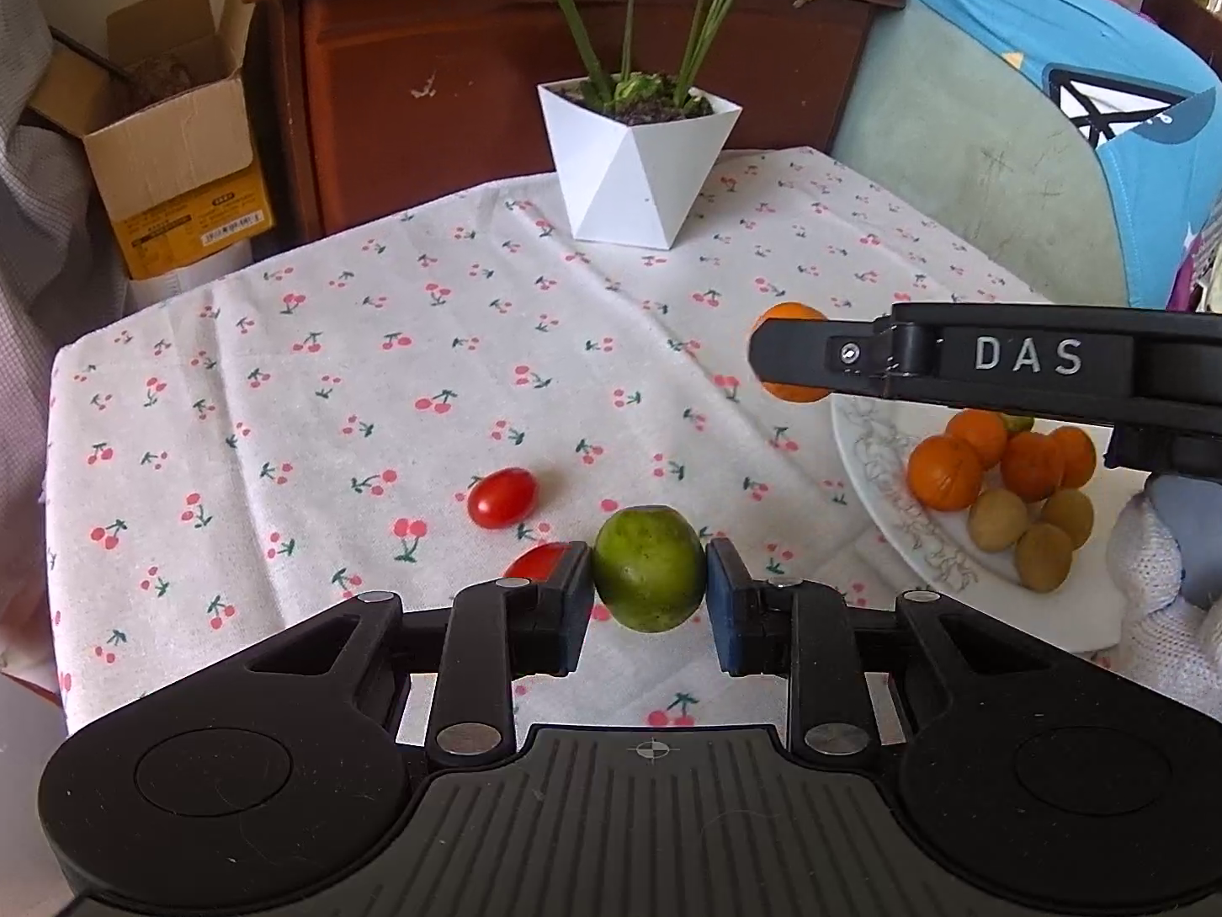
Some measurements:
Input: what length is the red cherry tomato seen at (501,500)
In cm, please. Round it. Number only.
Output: 3
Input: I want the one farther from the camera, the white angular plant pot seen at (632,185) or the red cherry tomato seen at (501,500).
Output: white angular plant pot
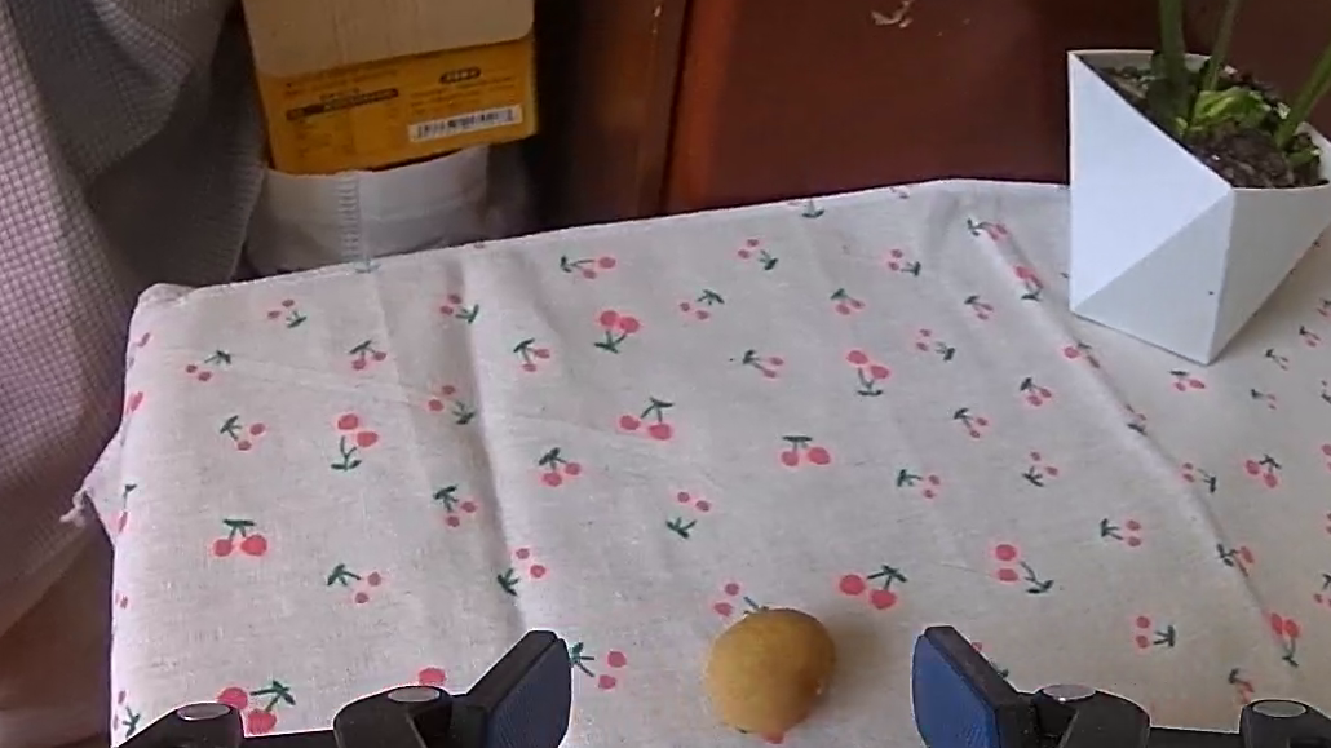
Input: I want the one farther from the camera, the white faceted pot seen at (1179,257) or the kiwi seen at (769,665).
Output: white faceted pot
